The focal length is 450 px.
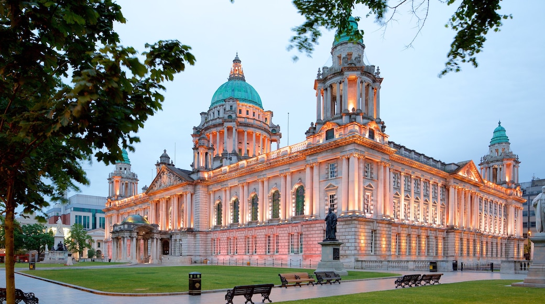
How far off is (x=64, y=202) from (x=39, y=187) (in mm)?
1199

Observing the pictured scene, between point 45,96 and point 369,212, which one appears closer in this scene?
point 45,96

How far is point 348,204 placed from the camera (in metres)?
48.9

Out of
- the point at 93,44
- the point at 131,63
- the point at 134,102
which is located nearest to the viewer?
the point at 131,63

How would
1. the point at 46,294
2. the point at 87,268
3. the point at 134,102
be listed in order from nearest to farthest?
the point at 134,102 < the point at 46,294 < the point at 87,268

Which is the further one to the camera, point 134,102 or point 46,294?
point 46,294

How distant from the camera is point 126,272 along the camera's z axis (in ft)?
128

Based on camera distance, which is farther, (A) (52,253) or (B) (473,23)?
(A) (52,253)

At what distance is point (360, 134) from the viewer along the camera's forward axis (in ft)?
164

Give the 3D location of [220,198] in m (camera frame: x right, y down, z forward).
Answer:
(-8.34, 7.49, 72.69)

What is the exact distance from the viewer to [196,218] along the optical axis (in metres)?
73.8

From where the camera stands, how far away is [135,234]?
246 feet

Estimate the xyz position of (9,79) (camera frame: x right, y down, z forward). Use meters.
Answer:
(-5.48, -1.50, 9.36)

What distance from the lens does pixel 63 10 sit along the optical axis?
25.0 feet

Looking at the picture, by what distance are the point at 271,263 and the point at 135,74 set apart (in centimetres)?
5395

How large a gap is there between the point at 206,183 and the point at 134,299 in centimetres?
5568

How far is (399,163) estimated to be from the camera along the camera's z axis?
2232 inches

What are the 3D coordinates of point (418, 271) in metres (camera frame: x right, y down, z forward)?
(13.89, 11.31, 42.69)

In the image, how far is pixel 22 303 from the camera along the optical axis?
61.5ft

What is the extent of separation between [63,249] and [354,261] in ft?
169

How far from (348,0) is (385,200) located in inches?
1752

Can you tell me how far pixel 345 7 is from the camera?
36.2 feet

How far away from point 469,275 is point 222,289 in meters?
23.3
